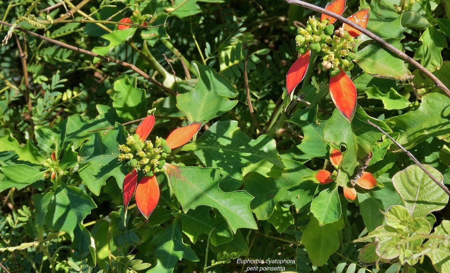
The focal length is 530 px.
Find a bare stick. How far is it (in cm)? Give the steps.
Pixel: (248, 95)
Endpoints: (247, 49), (260, 133)
Size in the image = √((260 - 247)² + (133 - 49)²) = 85 px
Real size ≈ 7.2 cm
Distance = focal length · real size / size in the image = 530 · 7.2 / 85 = 44.9 cm
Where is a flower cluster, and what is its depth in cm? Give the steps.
Pixel: (327, 45)
Endpoints: (300, 27), (353, 64)
Size in the image = √((353 - 300)² + (64 - 27)²) = 65 px
Real size ≈ 4.0 cm
Distance = focal length · real size / size in the image = 530 · 4.0 / 65 = 32.6 cm
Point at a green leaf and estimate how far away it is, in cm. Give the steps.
Pixel: (232, 148)
Endpoints: (184, 145), (278, 154)
Size in the image = √((278 - 184)² + (154 - 145)²) = 94 px
Real size ≈ 6.7 cm
Distance = focal length · real size / size in the image = 530 · 6.7 / 94 = 37.8 cm
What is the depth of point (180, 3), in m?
0.454
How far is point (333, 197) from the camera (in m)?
0.353
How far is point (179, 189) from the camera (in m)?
0.360
